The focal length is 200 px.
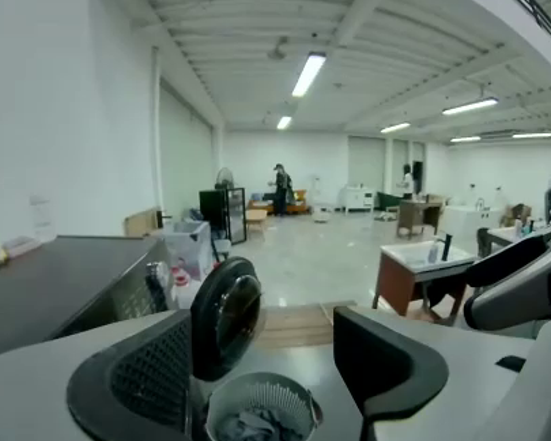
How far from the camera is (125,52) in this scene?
1145mm

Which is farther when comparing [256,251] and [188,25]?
[256,251]

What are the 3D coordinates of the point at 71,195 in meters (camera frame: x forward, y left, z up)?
(0.853, 1.153, 0.131)

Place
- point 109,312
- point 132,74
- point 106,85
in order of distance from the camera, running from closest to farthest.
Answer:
1. point 109,312
2. point 106,85
3. point 132,74

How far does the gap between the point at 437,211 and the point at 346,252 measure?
8.189 ft

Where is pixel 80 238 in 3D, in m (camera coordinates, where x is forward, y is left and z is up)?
(0.456, 0.564, -0.061)

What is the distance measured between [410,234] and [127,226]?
4.604 m

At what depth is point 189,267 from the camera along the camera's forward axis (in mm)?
1639

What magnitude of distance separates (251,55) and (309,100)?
1996mm

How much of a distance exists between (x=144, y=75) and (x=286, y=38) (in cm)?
164.2

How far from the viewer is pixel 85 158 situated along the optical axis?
94.0 centimetres

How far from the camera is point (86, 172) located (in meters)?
0.963

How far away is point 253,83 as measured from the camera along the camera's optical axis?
3146 mm

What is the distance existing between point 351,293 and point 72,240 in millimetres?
2327

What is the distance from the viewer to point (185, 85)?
2629 mm

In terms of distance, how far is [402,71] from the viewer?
2.452 m

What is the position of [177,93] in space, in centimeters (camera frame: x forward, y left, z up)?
(273.8, 154.8, 204.0)

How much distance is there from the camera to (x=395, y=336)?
2.24 inches

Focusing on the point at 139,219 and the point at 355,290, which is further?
the point at 355,290

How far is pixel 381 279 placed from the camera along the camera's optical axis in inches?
56.19

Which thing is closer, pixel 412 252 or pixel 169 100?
pixel 412 252

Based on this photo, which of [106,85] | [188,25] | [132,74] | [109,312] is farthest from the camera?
[188,25]

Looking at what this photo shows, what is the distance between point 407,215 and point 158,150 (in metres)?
4.338
